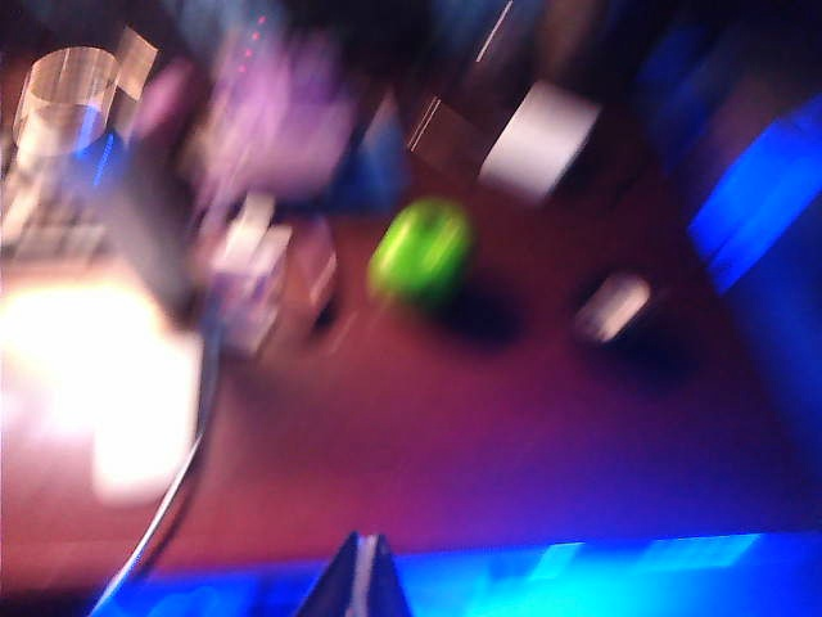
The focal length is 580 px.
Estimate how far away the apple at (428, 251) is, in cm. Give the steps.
Real size: about 7.2 cm
Endpoints: (382, 236), (464, 264)
Size in pixels = sqrt((464 - 382)^2 + (264 - 236)^2) = 87 px
Depth = focal length * real size / size in pixels = 580 * 7.2 / 87 = 48.0 cm
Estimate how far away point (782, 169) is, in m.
0.668
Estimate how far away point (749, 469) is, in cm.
46.3
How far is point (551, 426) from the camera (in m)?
0.471
